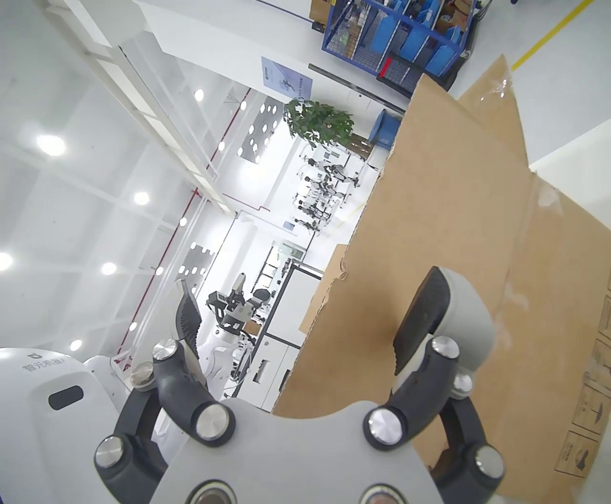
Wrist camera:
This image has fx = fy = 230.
Could you check if pixel (414, 64) is closer to the camera than 600 cm? Return JSON. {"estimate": true}
What distance is there between pixel (69, 383) and pixel (489, 58)? In centimetres, please. Return JSON. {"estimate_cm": 351.0}
Please tell me whether pixel (60, 365) or pixel (263, 399) is farther from the camera. Return JSON. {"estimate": "pixel (263, 399)"}
How far is pixel (264, 372) located from pixel (263, 399)? In centimetres, please. Return JSON. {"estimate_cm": 12.4}
What's the camera depth reading for pixel (264, 372)? In centimetres, please. Return JSON. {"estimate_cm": 106.5}
Is pixel (69, 383) further away from the camera than pixel (278, 355)? Return JSON. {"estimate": false}
